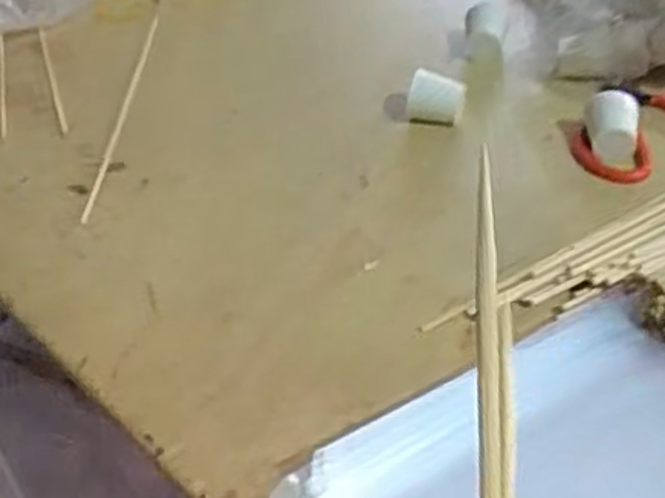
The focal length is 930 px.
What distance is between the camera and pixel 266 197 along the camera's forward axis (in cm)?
51.8

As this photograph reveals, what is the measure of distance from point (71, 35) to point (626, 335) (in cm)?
44.5

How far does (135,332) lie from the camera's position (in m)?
0.42

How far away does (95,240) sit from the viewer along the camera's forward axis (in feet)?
1.57

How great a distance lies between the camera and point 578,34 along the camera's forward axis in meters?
0.57

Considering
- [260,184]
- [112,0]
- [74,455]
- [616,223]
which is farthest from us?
[74,455]

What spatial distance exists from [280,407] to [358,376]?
3.6 cm

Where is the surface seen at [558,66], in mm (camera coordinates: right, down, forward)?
(139, -112, 569)

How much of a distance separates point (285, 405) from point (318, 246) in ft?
0.34

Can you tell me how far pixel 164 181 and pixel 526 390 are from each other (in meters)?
0.25

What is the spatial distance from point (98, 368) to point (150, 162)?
17.3 cm

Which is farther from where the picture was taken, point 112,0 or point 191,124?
point 112,0

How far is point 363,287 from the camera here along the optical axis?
0.44 metres

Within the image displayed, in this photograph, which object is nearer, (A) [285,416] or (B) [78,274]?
(A) [285,416]

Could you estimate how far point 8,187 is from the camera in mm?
522

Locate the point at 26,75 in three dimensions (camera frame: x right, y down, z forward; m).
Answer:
(-0.200, -0.113, 0.604)

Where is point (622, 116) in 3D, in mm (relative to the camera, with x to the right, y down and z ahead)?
(153, -70, 489)

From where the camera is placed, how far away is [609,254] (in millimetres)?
429

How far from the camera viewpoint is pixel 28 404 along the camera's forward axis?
1.45 meters

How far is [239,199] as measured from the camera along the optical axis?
0.52m

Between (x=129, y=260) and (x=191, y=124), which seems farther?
(x=191, y=124)

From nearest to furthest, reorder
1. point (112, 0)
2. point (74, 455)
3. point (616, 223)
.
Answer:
point (616, 223), point (112, 0), point (74, 455)

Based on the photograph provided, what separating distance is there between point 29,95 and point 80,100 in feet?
0.11
